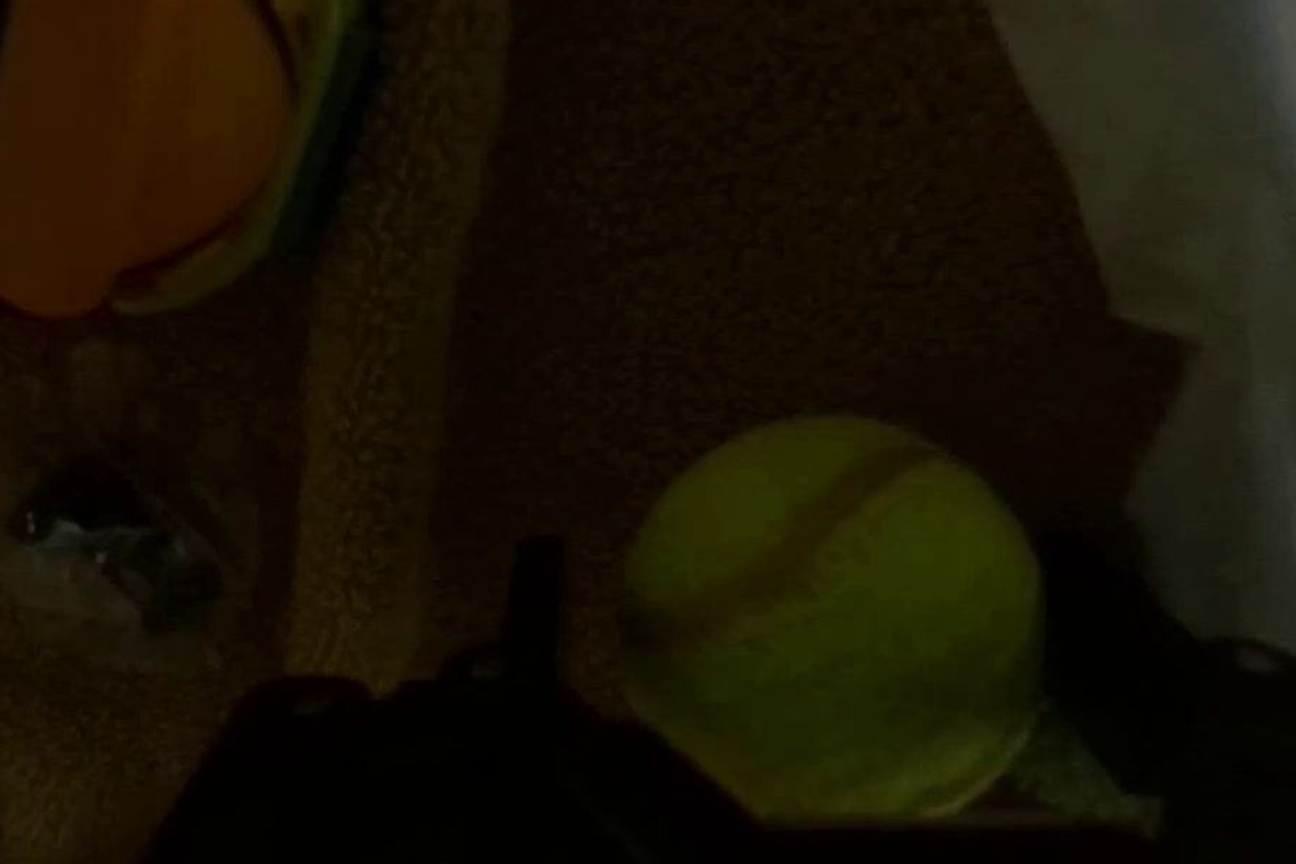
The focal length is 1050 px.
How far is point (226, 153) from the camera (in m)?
0.128
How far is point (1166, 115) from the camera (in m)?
0.104
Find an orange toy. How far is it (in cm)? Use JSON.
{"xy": [130, 110], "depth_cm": 11.5}
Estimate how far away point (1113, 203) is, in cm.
12.5
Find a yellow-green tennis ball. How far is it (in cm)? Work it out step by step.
Pixel: (831, 611)
Edge pixels: (622, 617), (1042, 617)
Apparent span = 1042 − 622 = 420 px
Real span ≈ 5.6 cm
Distance from the camera = focal length × real span / apparent span = 1050 × 5.6 / 420 = 14.0 cm
